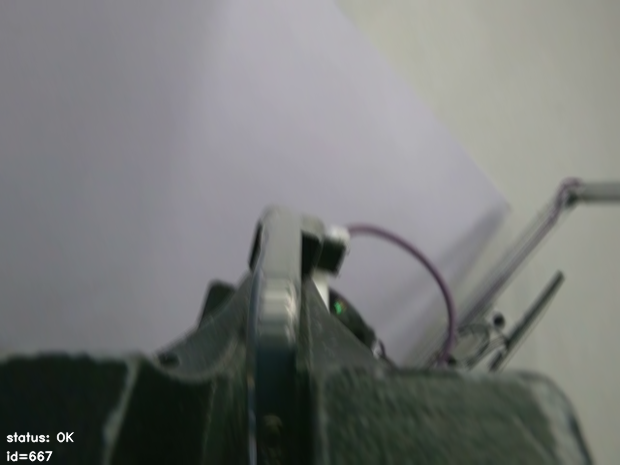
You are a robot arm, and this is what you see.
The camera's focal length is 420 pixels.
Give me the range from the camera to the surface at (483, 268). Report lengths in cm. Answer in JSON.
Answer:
{"answer_cm": 91.8}
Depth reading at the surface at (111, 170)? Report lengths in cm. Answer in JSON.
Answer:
{"answer_cm": 73.0}
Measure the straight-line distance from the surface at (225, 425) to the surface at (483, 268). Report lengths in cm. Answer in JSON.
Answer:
{"answer_cm": 94.1}
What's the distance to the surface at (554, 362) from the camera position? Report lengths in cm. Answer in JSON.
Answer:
{"answer_cm": 111.6}
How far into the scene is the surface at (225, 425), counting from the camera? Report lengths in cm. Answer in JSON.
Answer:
{"answer_cm": 6.5}
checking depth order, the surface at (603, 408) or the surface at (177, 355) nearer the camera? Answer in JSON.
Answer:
{"answer": "surface at (177, 355)"}
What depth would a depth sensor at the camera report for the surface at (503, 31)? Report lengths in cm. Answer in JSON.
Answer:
{"answer_cm": 93.9}
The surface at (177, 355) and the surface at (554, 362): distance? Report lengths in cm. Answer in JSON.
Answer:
{"answer_cm": 128.0}
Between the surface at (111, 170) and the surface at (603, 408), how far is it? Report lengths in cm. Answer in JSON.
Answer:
{"answer_cm": 138.1}
